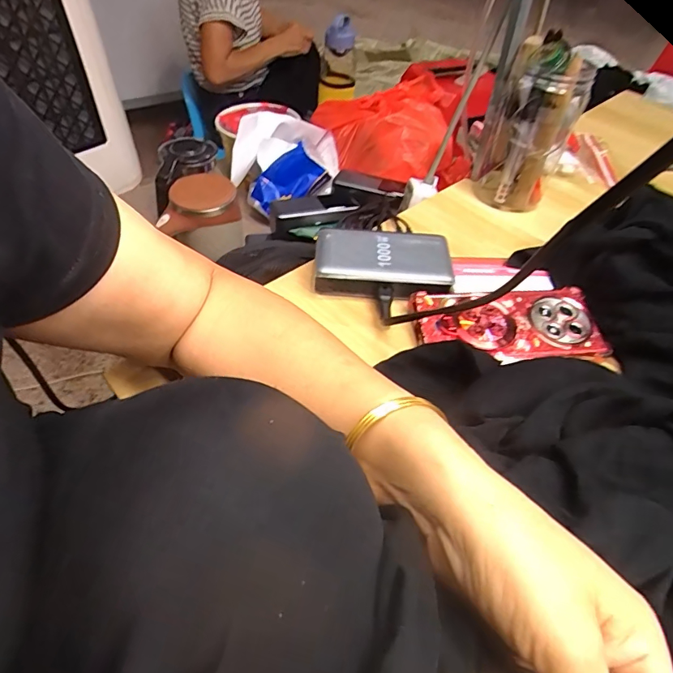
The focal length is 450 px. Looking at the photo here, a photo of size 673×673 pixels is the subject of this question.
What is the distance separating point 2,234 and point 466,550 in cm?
20.8

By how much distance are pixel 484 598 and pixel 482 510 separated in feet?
0.099

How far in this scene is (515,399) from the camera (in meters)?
0.296

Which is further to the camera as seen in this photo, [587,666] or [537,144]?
[537,144]

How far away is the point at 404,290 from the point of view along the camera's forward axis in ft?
1.355

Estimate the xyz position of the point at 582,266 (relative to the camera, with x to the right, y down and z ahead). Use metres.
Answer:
(0.231, -0.066, 0.424)

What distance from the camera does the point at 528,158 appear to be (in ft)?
1.632

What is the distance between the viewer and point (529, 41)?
46.5 cm

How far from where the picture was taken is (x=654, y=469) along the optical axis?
243mm

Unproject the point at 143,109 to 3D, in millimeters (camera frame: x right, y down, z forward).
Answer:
(-804, -946, 1882)

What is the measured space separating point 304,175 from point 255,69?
914 millimetres

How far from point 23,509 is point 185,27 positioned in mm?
1505

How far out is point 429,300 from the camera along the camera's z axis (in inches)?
16.17

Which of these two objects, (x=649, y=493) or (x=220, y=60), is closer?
(x=649, y=493)

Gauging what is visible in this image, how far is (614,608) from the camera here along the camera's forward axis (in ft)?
0.535

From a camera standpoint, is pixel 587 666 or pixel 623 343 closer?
pixel 587 666

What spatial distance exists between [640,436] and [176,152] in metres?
0.706

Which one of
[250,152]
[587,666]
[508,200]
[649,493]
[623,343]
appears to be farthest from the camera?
[250,152]

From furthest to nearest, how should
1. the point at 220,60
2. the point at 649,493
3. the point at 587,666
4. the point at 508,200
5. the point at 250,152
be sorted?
the point at 220,60, the point at 250,152, the point at 508,200, the point at 649,493, the point at 587,666

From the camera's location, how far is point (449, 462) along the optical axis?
188 millimetres

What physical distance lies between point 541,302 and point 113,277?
0.356m

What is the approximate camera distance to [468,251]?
49.0 centimetres

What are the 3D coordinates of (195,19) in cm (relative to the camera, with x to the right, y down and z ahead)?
(-38.9, -87.1, 124.0)
